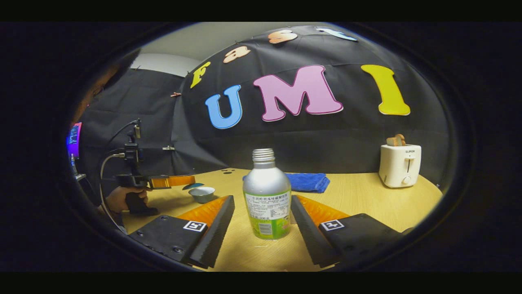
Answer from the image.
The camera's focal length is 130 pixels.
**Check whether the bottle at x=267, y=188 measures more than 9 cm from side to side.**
nope

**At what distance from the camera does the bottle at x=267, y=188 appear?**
Roughly 142 mm from the viewpoint.

